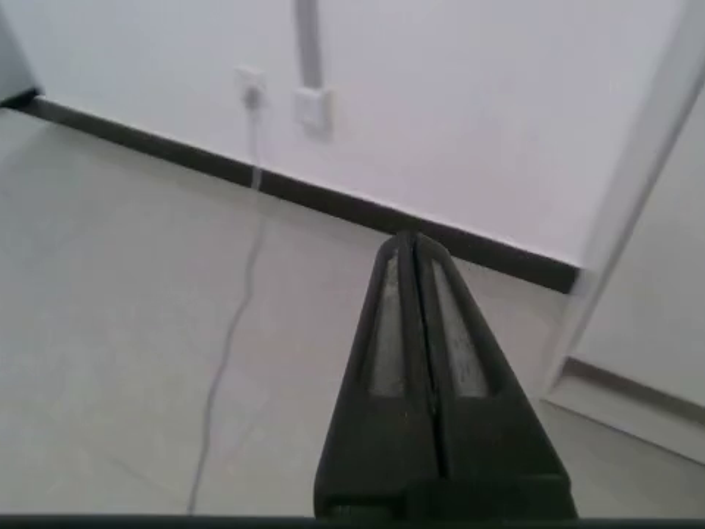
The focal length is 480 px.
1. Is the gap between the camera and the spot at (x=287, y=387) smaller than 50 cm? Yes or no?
No
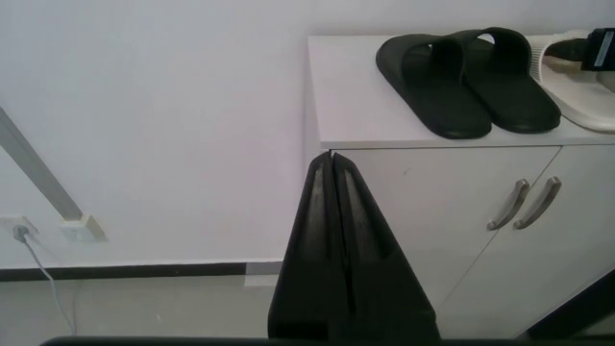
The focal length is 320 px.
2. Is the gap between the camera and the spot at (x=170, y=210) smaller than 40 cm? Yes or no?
No
